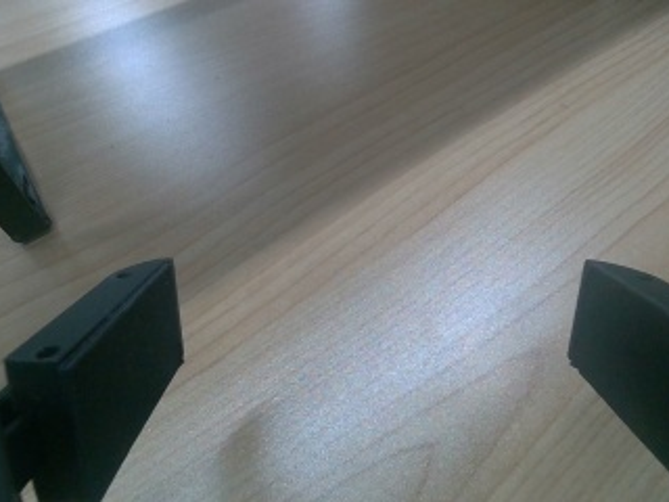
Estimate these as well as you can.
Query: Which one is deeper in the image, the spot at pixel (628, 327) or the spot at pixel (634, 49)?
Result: The spot at pixel (634, 49) lies farther out.
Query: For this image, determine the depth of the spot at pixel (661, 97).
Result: The camera is 189 millimeters from the spot at pixel (661, 97).
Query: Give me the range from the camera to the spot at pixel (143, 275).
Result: I'd estimate 86 millimeters.
